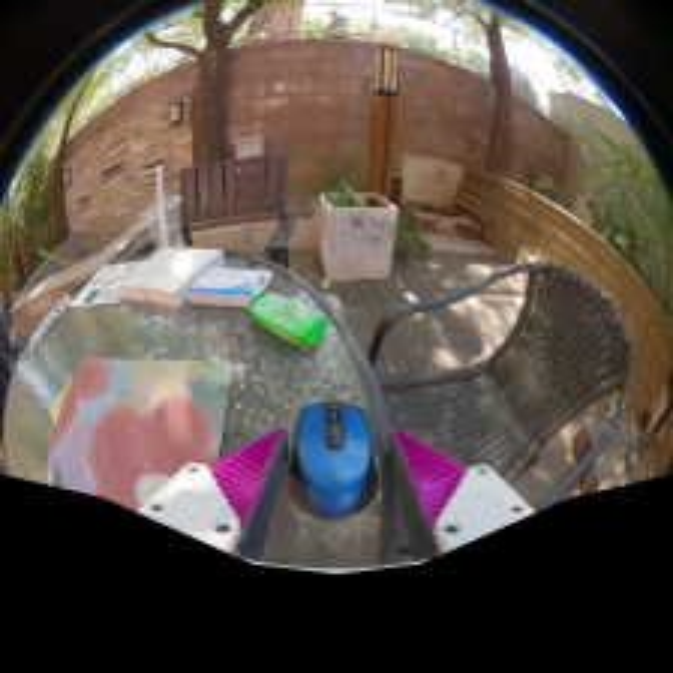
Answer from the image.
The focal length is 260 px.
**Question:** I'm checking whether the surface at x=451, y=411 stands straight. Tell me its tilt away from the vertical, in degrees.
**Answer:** 88 degrees.

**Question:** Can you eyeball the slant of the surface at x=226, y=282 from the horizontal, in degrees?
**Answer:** 2 degrees.

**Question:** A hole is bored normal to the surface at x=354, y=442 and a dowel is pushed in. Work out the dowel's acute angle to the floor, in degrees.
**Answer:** 79 degrees.

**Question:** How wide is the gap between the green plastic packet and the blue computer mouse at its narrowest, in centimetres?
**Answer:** 8.2 cm.

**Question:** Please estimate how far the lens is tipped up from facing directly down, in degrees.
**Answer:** 45 degrees.

